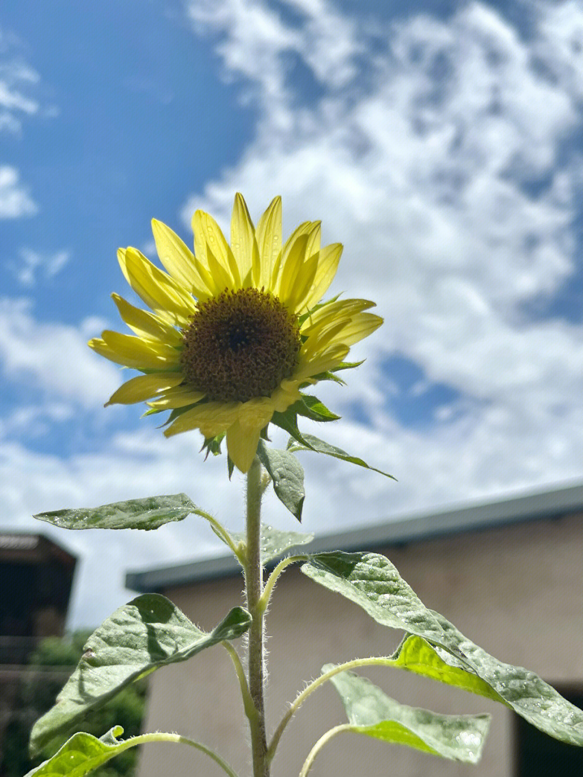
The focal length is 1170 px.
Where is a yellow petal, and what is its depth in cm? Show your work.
Pixel: (244, 240)
Opposite edges: (237, 193), (255, 283)
Size in pixels = √((255 − 237)² + (283 − 193)²) = 92 px
True size ≈ 4.8 cm
Depth = focal length × true size ÷ size in pixels = 1170 × 4.8 ÷ 92 = 61.0 cm
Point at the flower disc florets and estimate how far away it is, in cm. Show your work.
Pixel: (240, 346)
Opposite edges: (185, 377), (292, 315)
Size in pixels = √((292 − 185)² + (377 − 315)²) = 124 px
True size ≈ 6.2 cm
Depth = focal length × true size ÷ size in pixels = 1170 × 6.2 ÷ 124 = 58.5 cm
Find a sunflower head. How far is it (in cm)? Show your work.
Pixel: (233, 325)
Opposite edges: (109, 399), (338, 262)
Size in pixels = √((338 − 109)² + (399 − 262)²) = 267 px
True size ≈ 13.3 cm
Depth = focal length × true size ÷ size in pixels = 1170 × 13.3 ÷ 267 = 58.3 cm
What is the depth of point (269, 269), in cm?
60.6
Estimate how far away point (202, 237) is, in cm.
60.4
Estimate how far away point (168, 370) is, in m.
0.589
